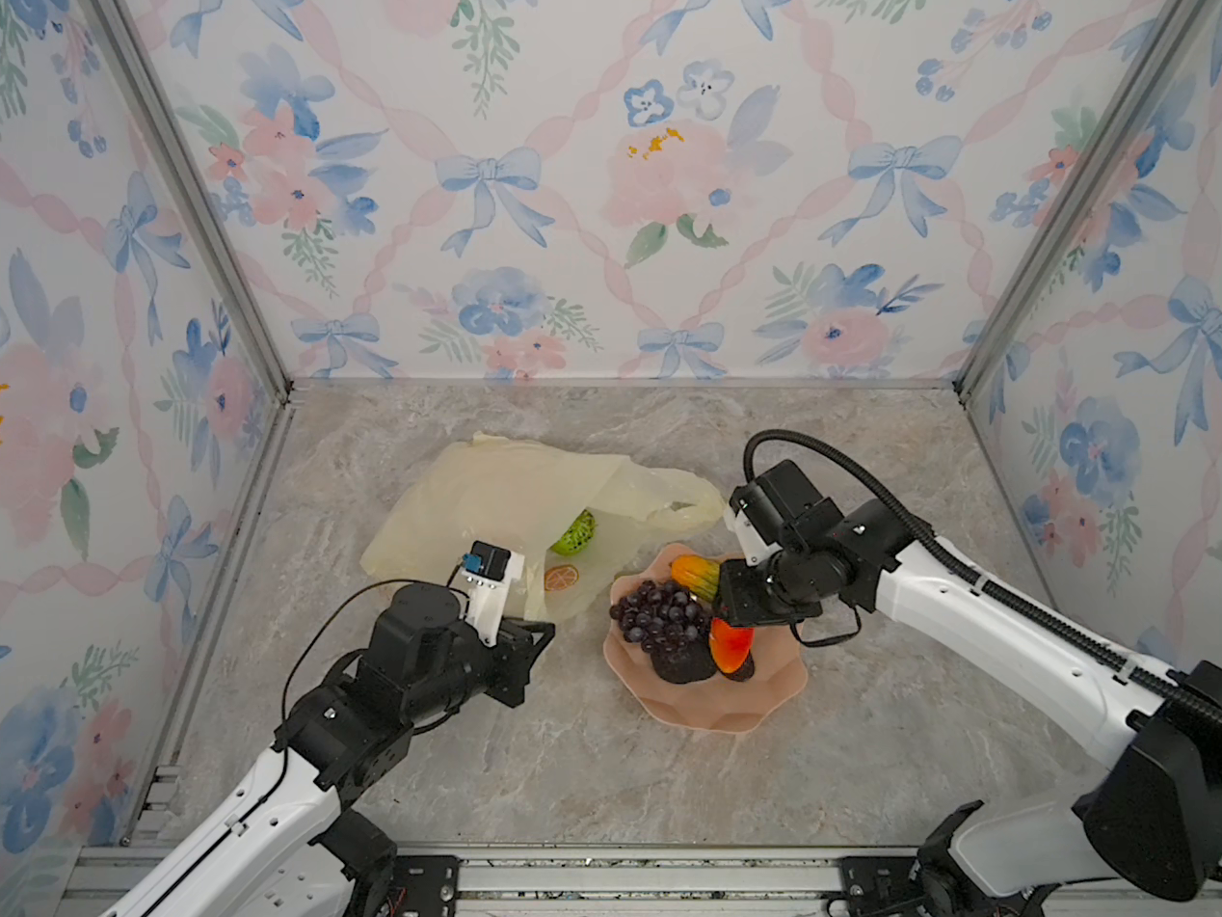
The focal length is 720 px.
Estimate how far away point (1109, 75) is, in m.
0.885
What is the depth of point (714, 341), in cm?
122.7
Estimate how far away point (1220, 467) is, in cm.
78.7
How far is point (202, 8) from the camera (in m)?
0.832
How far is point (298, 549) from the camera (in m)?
1.034
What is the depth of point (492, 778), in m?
0.836
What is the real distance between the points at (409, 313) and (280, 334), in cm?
22.4
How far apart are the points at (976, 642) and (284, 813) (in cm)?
50.1
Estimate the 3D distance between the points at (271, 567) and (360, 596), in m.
0.444
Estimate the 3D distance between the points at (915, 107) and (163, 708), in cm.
124.7
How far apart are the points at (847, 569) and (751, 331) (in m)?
0.706
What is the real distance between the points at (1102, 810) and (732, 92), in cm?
84.5
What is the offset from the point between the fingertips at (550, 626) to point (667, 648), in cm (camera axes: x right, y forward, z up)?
13.6, 9.8, -4.9
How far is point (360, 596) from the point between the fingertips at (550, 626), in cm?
21.3
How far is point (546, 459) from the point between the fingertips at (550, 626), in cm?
22.7
